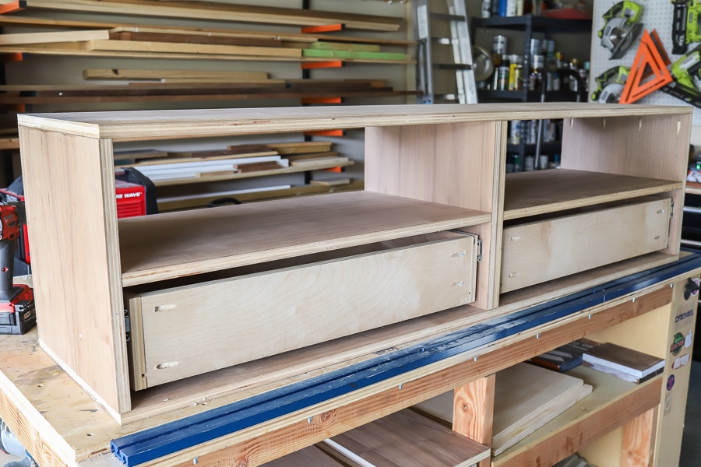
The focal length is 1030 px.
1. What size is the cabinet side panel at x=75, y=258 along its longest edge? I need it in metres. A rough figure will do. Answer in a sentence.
I'd guess 0.5 m.
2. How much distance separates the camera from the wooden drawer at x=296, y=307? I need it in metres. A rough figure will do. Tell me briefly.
About 2.0 m.
